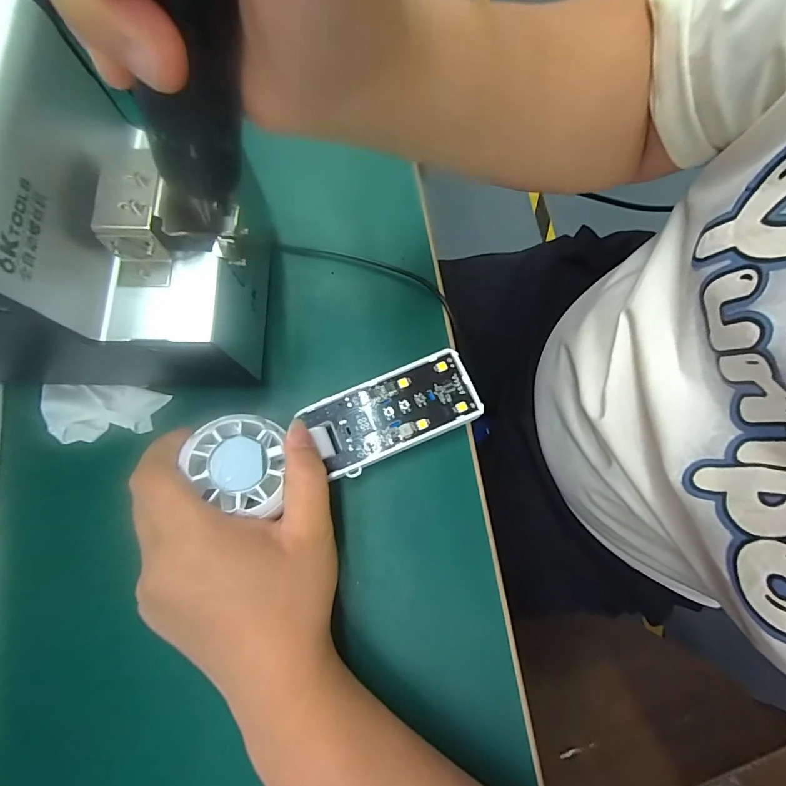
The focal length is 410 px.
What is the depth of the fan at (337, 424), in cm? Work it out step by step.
Edge pixels: (196, 492), (462, 363)
True size ≈ 16.7 cm
Size in pixels = √((462 − 196)² + (492 − 363)²) = 296 px
Depth = focal length × true size ÷ size in pixels = 410 × 16.7 ÷ 296 = 23.1 cm
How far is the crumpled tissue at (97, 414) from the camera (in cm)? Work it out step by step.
Edge pixels: (40, 399), (172, 399)
True size ≈ 8.4 cm
Size in pixels = 172 − 40 = 132 px
Depth = focal length × true size ÷ size in pixels = 410 × 8.4 ÷ 132 = 26.1 cm
